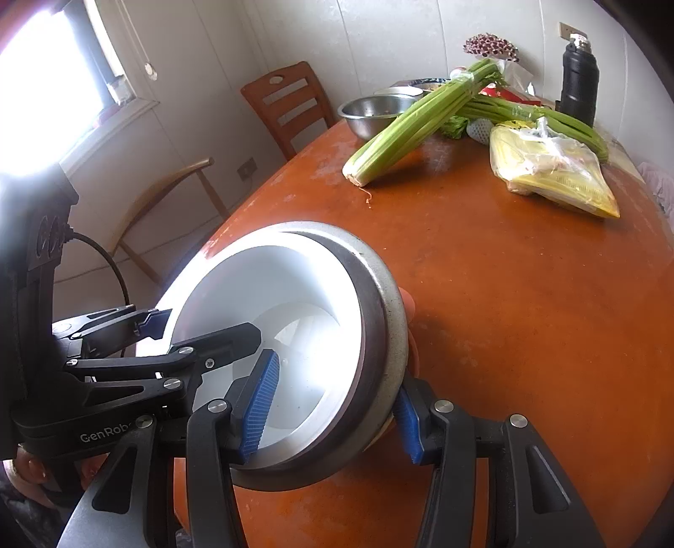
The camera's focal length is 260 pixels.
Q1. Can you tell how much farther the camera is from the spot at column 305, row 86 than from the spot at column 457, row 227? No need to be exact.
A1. 64 cm

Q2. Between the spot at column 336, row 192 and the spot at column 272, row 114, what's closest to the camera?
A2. the spot at column 336, row 192

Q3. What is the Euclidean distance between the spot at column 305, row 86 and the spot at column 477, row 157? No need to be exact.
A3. 96 cm

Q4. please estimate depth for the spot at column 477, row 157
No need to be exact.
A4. 34 cm

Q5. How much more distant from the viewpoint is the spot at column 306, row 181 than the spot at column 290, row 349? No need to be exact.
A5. 25 cm

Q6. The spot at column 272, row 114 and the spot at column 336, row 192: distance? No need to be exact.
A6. 76 cm

